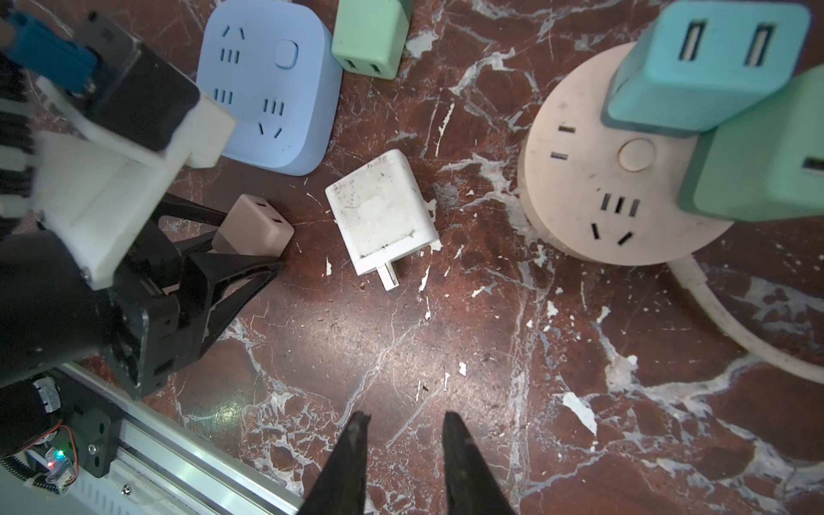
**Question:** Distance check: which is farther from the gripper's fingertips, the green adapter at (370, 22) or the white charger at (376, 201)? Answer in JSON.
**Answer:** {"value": "green adapter"}

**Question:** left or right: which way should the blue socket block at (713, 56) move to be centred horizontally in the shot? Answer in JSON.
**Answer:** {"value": "left"}

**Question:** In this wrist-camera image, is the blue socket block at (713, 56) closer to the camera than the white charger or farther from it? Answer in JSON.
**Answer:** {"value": "closer"}

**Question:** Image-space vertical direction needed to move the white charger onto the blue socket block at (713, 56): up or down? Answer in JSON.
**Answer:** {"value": "up"}

